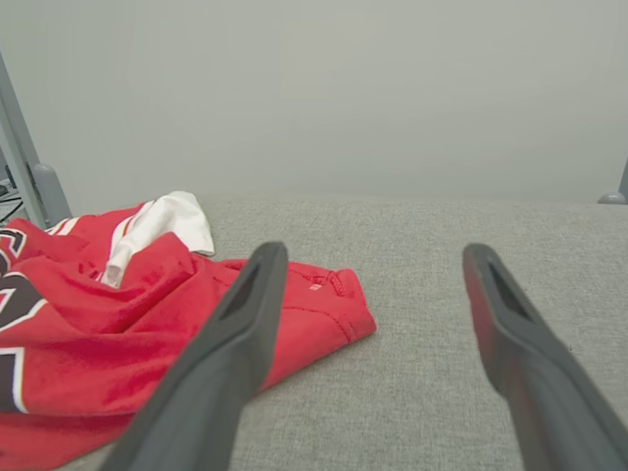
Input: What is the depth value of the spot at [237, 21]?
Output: 651 mm.
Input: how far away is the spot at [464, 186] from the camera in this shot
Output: 684 mm.
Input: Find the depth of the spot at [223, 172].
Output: 789 mm.
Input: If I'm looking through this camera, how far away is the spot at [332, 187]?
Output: 743 mm.
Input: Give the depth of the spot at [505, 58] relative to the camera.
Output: 575 mm.
